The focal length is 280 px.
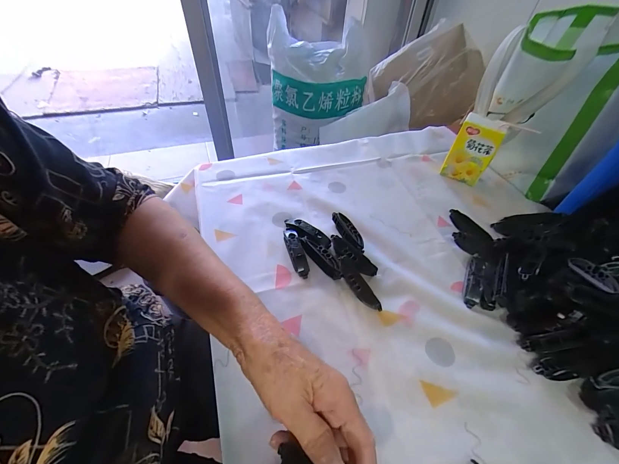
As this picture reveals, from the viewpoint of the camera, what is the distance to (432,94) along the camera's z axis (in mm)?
918

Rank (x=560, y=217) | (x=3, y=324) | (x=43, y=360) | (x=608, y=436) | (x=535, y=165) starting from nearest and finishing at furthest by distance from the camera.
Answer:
(x=3, y=324), (x=43, y=360), (x=608, y=436), (x=560, y=217), (x=535, y=165)

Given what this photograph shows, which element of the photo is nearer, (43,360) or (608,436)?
(43,360)

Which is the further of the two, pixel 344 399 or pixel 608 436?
pixel 608 436

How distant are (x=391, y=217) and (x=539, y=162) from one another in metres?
0.28

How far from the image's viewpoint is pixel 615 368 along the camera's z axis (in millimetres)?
273

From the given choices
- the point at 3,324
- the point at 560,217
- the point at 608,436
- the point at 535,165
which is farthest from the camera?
the point at 535,165

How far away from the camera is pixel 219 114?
1.12 metres

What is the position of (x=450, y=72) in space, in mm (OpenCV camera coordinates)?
(436, -493, 859)

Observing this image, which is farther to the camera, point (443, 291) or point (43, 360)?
point (443, 291)

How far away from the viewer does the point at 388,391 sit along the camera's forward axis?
11.25 inches

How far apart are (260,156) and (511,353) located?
18.90 inches

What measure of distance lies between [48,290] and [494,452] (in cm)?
41.1

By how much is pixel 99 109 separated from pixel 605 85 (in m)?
2.30

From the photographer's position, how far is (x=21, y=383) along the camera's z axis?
0.637 ft

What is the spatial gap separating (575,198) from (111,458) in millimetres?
632

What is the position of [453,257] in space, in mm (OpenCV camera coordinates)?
(208, 37, 402)

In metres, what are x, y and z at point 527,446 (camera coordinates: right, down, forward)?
(0.203, 0.200, 0.260)

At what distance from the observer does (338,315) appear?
0.34m

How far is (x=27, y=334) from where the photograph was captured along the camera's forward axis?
0.649 feet

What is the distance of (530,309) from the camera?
12.74 inches

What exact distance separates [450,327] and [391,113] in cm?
72.3

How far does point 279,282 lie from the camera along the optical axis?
0.36 m
